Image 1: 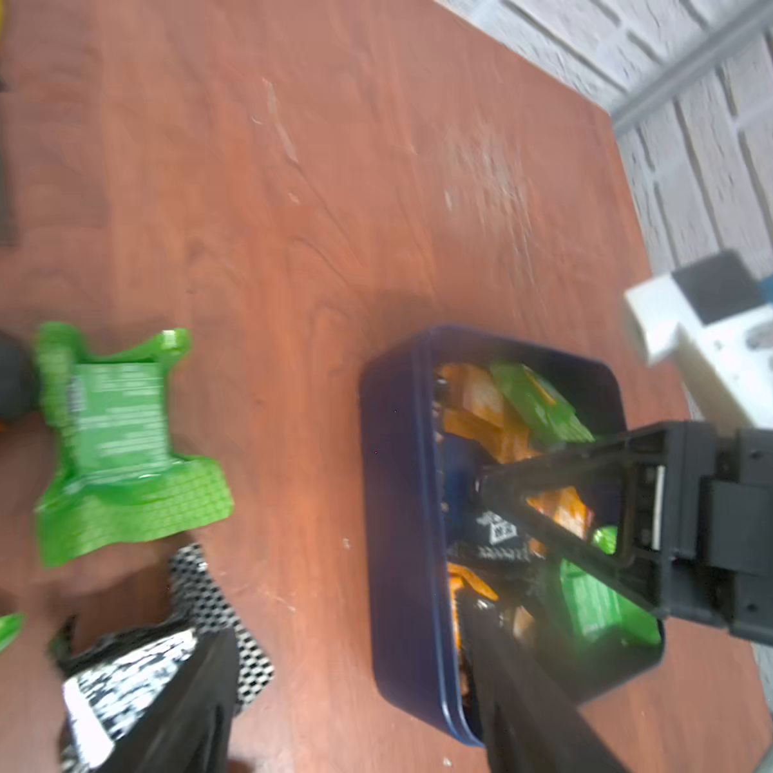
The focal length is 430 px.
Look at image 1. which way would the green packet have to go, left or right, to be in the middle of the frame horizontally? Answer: Right.
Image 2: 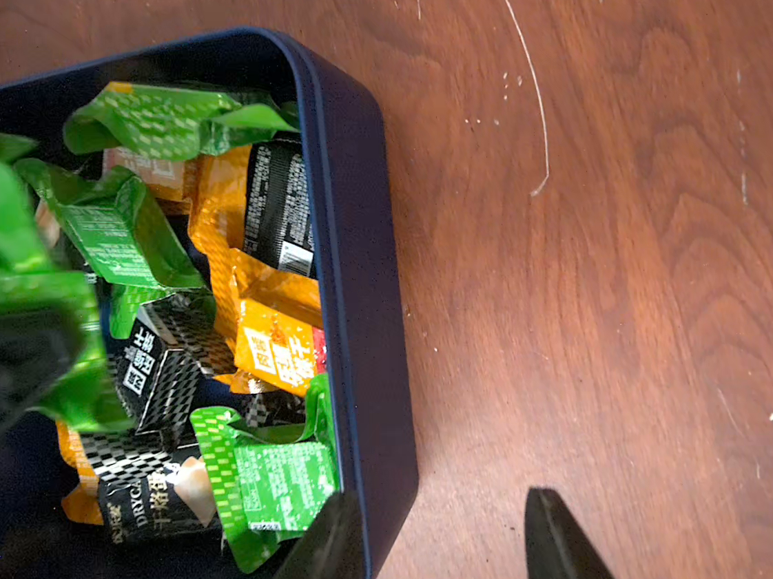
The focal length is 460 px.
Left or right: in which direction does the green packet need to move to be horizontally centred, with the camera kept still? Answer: Right.
